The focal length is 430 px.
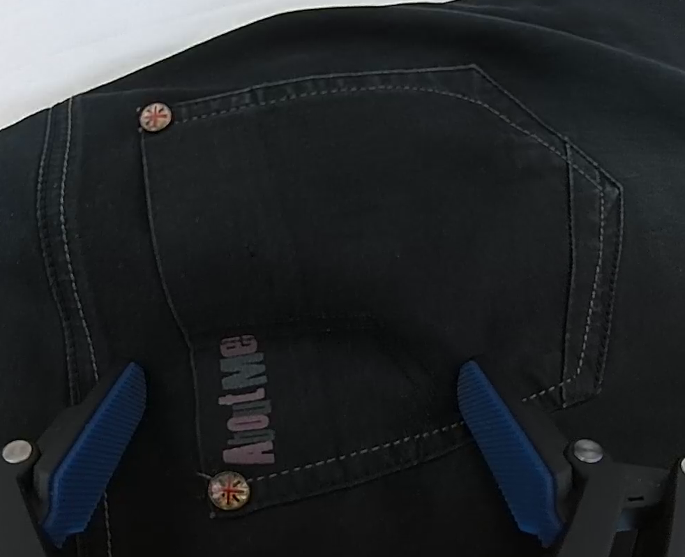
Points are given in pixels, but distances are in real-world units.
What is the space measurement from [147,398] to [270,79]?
11.4 cm

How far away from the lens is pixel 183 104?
133 mm

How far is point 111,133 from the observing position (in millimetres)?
130

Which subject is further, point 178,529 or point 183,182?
point 183,182

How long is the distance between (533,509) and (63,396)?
0.419ft

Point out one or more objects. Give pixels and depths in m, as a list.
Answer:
- black pants [368,250]: 0.124 m

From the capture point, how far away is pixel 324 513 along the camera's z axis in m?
0.106

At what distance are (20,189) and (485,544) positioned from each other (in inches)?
7.43

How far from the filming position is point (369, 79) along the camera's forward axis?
0.140m

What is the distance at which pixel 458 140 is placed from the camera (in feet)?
0.449

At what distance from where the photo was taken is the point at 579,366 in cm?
12.3

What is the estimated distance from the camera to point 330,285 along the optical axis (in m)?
0.123

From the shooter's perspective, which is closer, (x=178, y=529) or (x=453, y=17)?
(x=178, y=529)

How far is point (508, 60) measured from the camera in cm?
14.7

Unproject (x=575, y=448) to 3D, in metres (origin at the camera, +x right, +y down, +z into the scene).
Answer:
(0.050, 0.037, 0.077)

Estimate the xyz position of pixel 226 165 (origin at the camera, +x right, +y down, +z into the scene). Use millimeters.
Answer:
(-36, -35, 128)

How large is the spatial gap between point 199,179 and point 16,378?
0.293 ft
